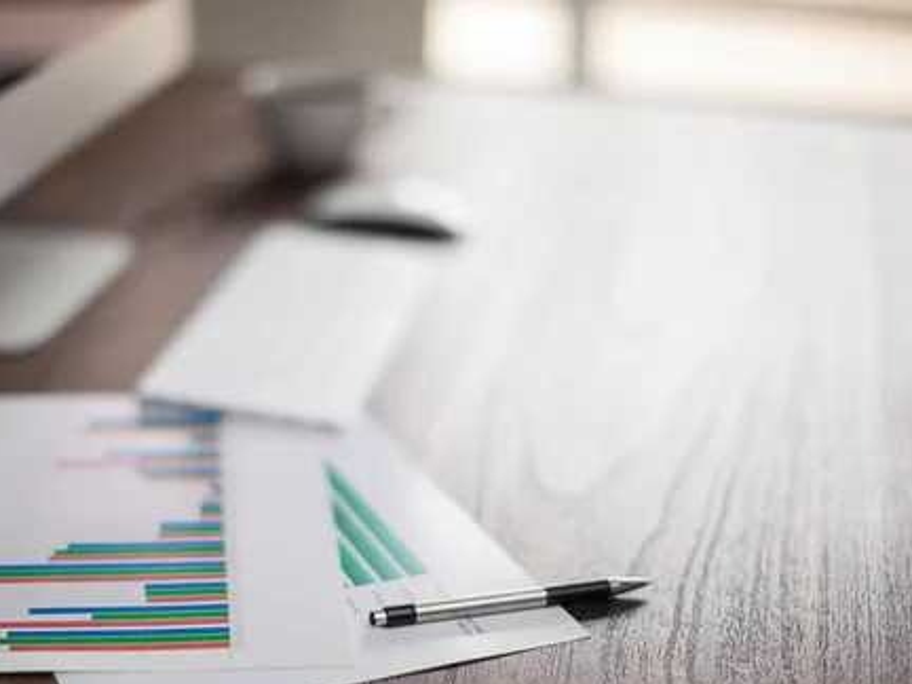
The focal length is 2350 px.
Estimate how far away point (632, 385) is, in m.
1.32
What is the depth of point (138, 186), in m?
1.60
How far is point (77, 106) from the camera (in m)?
1.44
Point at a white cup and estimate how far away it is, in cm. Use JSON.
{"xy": [309, 112], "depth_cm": 158.9}
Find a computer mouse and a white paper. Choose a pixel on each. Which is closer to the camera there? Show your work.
Computer mouse: pixel (391, 207), depth ~ 151.2 cm
White paper: pixel (96, 543), depth ~ 116.4 cm
Compare the depths: 116.4 < 151.2
Closer to the camera: white paper
